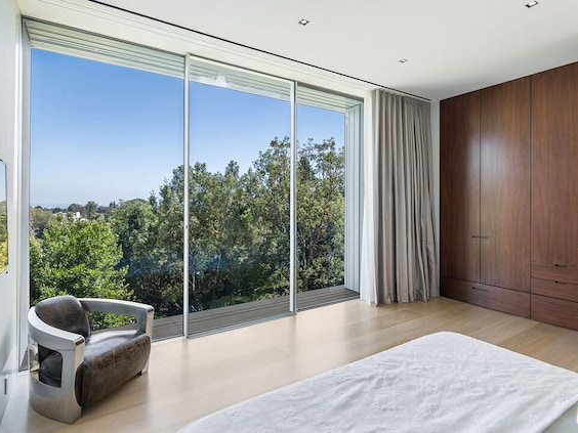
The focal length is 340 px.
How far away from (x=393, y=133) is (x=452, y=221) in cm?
149

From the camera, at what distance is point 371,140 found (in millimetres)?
4459

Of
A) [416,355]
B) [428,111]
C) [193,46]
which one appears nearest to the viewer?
[416,355]

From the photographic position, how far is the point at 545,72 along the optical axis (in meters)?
3.63

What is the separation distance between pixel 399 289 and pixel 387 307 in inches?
13.6

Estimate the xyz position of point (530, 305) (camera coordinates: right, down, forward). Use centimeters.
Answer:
(279, 103, 380)

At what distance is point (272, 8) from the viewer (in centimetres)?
256

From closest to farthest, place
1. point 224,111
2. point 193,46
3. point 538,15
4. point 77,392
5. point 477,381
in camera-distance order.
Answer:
point 477,381 < point 77,392 < point 538,15 < point 193,46 < point 224,111

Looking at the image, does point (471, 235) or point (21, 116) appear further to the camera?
point (471, 235)

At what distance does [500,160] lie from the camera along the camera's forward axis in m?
4.05

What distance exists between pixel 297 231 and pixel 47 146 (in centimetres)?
284

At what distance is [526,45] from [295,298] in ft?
11.5

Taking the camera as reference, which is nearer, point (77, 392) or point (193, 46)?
point (77, 392)

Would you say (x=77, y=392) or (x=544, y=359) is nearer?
(x=77, y=392)

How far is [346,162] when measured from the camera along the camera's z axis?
16.2 feet

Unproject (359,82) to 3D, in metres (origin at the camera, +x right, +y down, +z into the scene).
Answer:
(0.87, -1.66, 4.12)

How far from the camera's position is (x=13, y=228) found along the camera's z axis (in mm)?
2433

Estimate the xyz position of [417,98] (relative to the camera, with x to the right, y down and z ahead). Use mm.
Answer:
(1814, -1660, 4677)

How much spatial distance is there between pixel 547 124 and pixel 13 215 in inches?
198

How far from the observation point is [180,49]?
3251 millimetres

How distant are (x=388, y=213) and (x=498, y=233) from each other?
4.39 feet

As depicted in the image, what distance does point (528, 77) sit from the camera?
377 cm

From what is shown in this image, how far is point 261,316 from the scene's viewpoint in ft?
12.9
